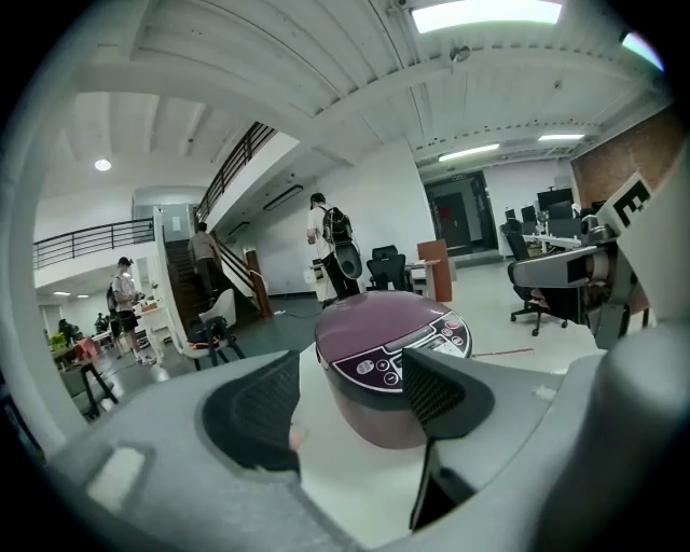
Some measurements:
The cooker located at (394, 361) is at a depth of 0.18 meters.
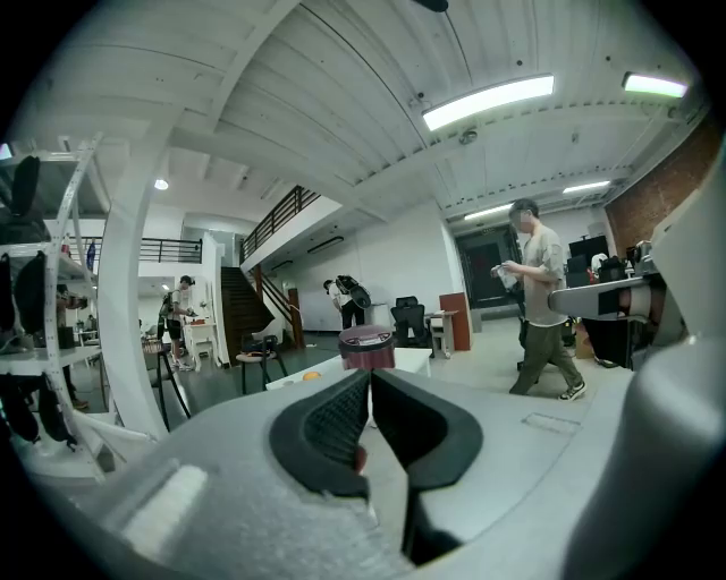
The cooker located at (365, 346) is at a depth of 0.66 meters.
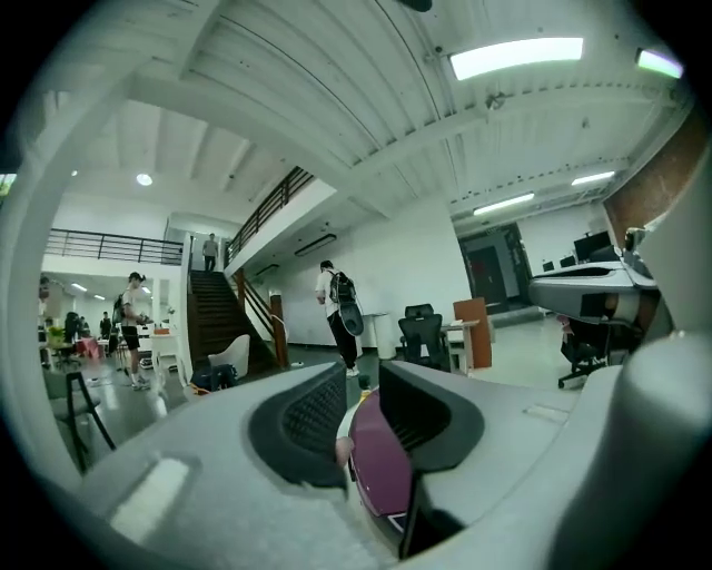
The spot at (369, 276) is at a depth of 3.16 meters.
